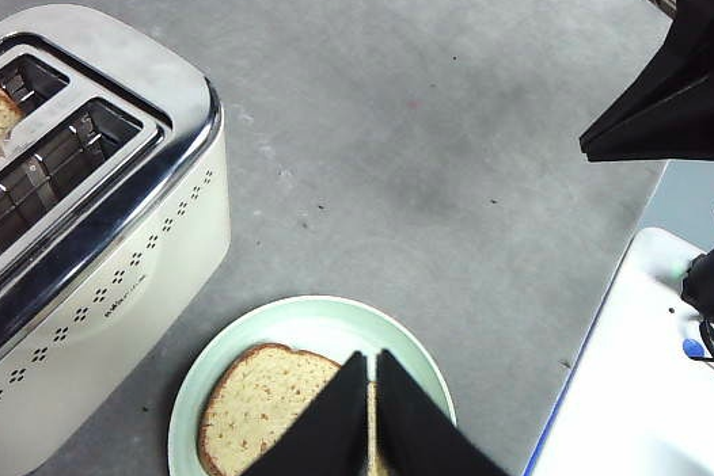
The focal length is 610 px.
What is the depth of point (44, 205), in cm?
36.9
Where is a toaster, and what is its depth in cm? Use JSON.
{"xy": [78, 285], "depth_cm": 30.7}
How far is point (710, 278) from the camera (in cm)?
54.4
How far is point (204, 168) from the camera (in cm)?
36.7
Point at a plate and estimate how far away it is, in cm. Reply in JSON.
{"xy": [321, 313], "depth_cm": 50.0}
